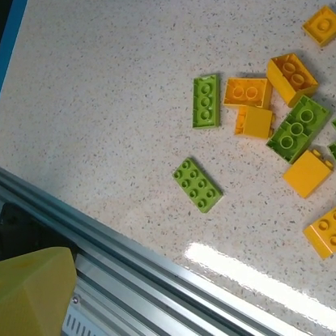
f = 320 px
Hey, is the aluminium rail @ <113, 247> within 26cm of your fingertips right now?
No.
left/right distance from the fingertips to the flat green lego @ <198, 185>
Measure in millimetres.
Probably 17mm to the left.
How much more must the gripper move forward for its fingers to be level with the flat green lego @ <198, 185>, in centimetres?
24.3cm along the approach axis.
